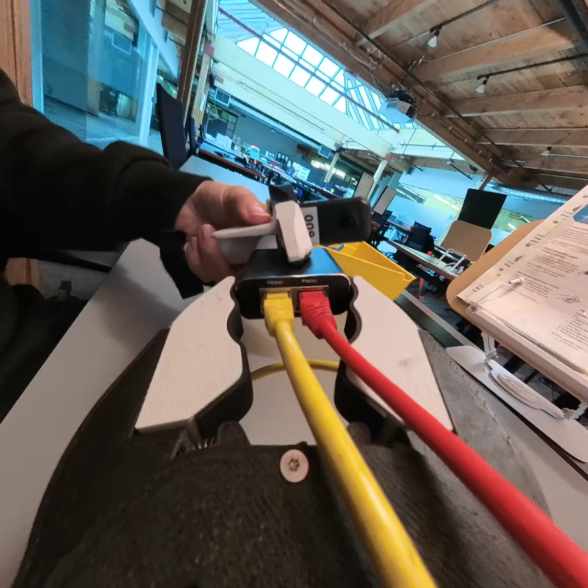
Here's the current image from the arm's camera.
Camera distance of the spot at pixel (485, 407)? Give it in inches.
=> 2.6 inches.
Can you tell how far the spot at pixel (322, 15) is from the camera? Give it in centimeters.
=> 404.6 centimeters.
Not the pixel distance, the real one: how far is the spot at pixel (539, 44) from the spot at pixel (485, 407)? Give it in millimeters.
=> 4926 millimeters.
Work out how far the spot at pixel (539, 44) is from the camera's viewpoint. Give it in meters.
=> 2.867 meters.
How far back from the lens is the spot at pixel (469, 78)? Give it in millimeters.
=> 4249 millimeters.
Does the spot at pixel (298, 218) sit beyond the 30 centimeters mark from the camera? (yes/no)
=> No.
